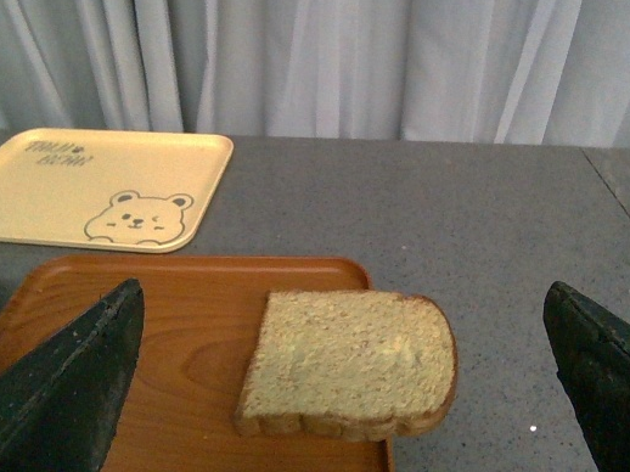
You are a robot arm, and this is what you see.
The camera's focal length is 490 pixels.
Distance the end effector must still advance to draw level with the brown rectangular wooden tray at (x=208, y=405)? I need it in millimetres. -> 142 mm
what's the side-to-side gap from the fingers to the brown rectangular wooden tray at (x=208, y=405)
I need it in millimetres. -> 76 mm to the left
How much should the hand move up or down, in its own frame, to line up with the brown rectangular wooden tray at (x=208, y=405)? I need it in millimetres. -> 237 mm down
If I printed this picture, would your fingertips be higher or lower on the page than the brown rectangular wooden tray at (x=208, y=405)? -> higher
